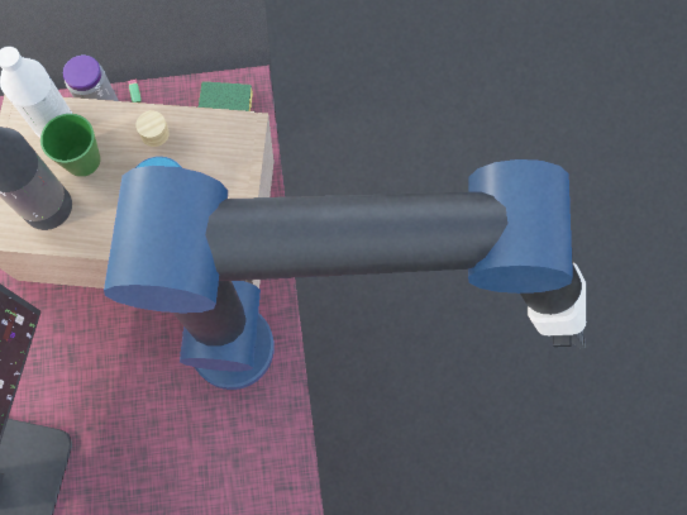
(1) Seen from the camera, which is farther off, the sponge seen at [225, 96] or the cup seen at [71, 143]?
Solution: sponge
(2) How far off is the cylinder seen at [152, 128] from whoever took this picture? (Unit: m)
Solution: 1.12
(3) Determine whether the bottle seen at [29, 89] is positioned at a distance of less than 0.8 metres from the camera.
Solution: no
(4) Estimate how far from the lens point [635, 218] is. (Unit: m)
Solution: 2.28
(5) What is the true 3D distance from the sponge seen at [225, 96] to the cup seen at [71, 143]? (Unit: m)
Solution: 0.32
